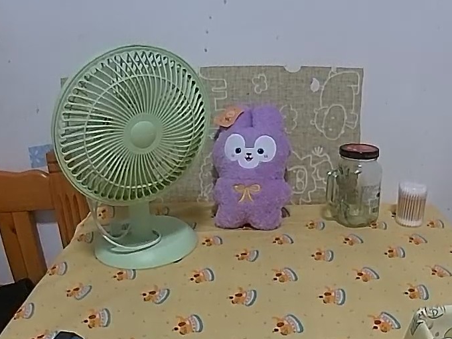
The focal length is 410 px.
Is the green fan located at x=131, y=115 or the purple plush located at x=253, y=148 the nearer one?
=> green fan
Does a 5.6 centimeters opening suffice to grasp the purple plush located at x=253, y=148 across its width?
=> No
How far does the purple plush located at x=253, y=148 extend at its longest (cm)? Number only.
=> 22.2
